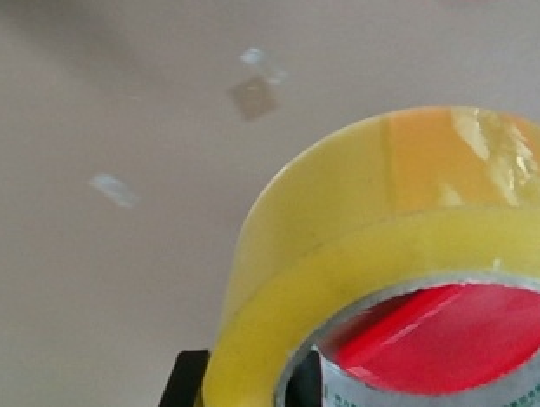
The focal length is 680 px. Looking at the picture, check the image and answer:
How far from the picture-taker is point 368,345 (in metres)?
0.610

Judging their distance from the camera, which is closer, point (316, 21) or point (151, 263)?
point (316, 21)

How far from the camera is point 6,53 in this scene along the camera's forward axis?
0.376 m

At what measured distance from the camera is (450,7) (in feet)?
1.411

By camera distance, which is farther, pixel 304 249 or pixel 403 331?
pixel 403 331

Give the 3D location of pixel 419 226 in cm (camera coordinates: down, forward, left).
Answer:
(0.4, 12.1, -2.7)

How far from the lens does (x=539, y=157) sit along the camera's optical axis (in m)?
0.136

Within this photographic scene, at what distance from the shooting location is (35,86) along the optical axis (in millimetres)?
394

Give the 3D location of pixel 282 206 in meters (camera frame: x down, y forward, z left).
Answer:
(0.000, 0.149, -0.003)

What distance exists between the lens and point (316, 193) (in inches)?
5.56

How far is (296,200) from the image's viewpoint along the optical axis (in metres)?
0.146

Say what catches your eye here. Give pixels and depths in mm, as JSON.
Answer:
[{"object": "tape", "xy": [459, 214], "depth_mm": 119}]

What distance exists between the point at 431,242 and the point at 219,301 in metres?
0.456

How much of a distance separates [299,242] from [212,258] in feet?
1.328

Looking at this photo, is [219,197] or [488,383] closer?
[488,383]

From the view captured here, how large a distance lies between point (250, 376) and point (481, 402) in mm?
92

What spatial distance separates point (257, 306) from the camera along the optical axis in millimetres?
132

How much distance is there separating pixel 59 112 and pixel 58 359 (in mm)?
240
